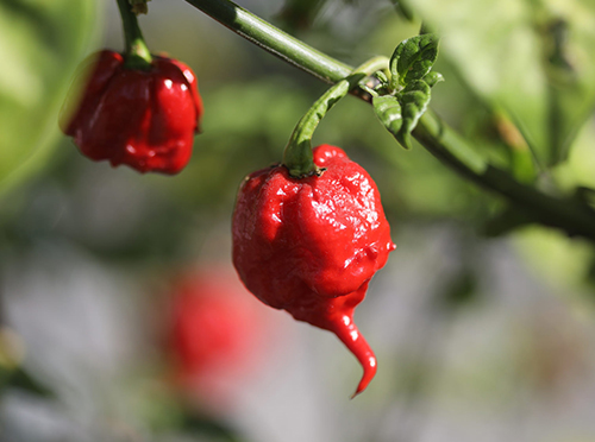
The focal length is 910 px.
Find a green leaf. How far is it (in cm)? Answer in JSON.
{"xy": [412, 108], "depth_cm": 18.0}
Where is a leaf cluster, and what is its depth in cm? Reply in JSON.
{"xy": [408, 86], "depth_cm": 19.7}
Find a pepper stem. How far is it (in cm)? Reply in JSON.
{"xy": [315, 114], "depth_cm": 19.5}
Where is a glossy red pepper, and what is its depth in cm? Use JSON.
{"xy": [313, 245], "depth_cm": 20.6}
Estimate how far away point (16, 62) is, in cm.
17.4
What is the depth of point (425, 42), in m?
0.194
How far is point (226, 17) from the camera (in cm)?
19.1
